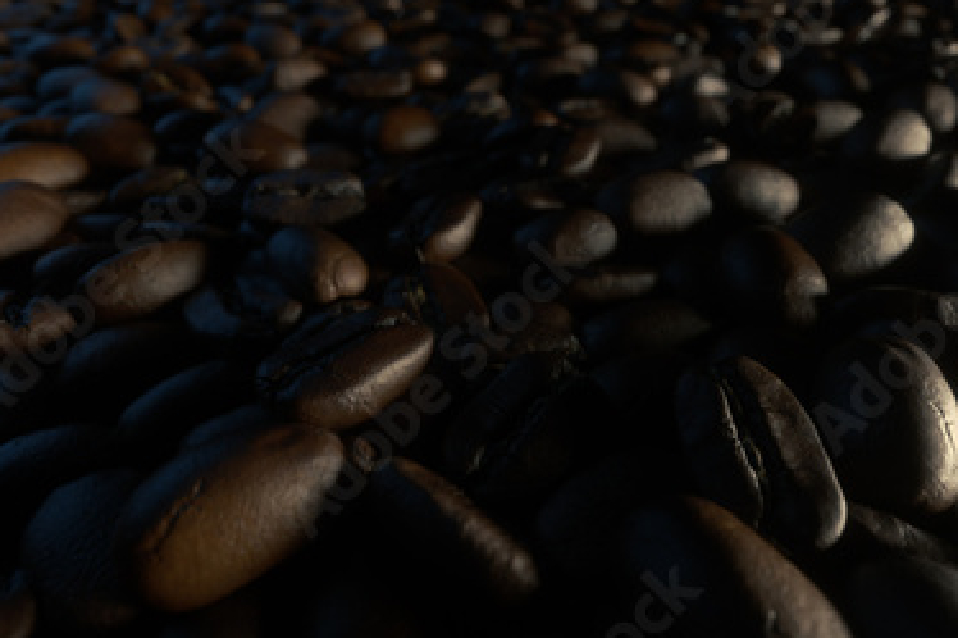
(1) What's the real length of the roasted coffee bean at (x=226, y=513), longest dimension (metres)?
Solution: 0.011 metres.
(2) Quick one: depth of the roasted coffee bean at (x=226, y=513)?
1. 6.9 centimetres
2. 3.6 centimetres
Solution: 2
